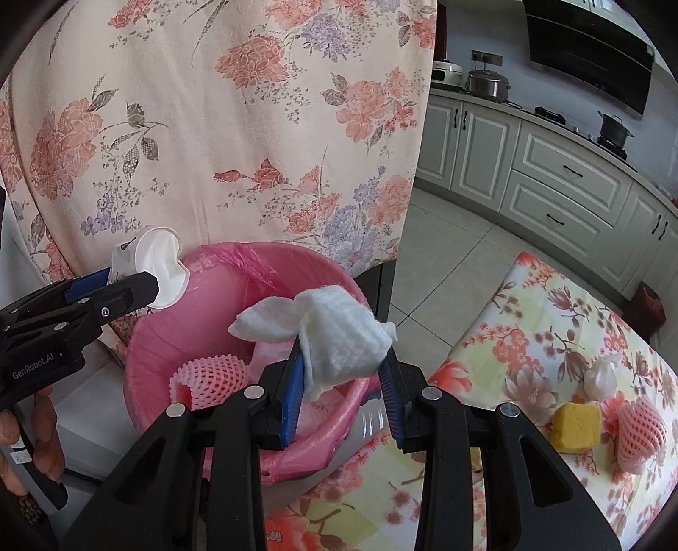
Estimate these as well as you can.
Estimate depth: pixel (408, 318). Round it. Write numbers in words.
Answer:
One hundred three centimetres.
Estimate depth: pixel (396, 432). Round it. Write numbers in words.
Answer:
Seven centimetres.
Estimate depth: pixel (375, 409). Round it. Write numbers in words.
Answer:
Twenty-eight centimetres.
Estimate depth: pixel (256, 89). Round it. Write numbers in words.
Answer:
Twenty-three centimetres.
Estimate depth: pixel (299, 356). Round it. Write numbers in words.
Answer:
Ten centimetres.
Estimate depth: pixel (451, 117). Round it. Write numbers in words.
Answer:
One hundred twenty-nine centimetres.
